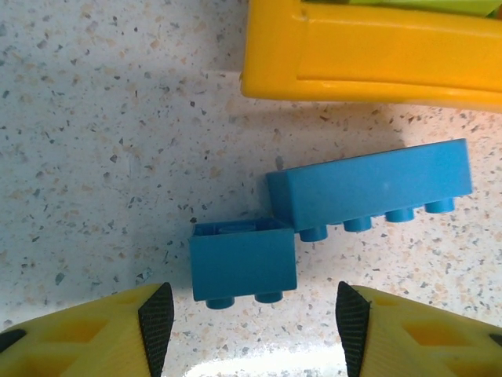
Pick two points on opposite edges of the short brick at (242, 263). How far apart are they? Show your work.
True span ≈ 3.1 cm
Endpoints: (191, 267), (294, 259)
Span in the image = √((294 − 191)² + (267 − 259)²) = 103 px
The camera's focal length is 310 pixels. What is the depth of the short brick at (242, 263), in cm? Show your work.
Distance = focal length × true span / span in the image = 310 × 3.1 / 103 = 9.3 cm
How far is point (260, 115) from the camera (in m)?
0.123
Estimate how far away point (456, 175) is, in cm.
10.1
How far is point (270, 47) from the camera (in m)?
0.080
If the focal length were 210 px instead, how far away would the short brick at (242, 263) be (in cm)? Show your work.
Distance = focal length × true span / span in the image = 210 × 3.1 / 103 = 6.3 cm
